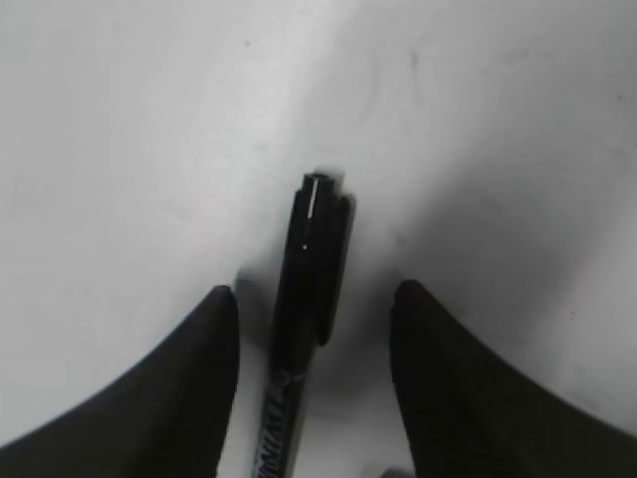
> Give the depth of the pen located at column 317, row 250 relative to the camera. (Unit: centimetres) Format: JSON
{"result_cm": 10.4}
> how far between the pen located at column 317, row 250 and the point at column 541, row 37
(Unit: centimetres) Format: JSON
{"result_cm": 6.2}
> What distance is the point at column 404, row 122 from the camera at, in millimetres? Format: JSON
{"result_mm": 104}
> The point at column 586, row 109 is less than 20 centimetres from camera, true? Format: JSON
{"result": true}
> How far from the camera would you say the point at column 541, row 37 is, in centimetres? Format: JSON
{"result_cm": 9.8}
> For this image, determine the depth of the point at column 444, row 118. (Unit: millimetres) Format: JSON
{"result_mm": 103}
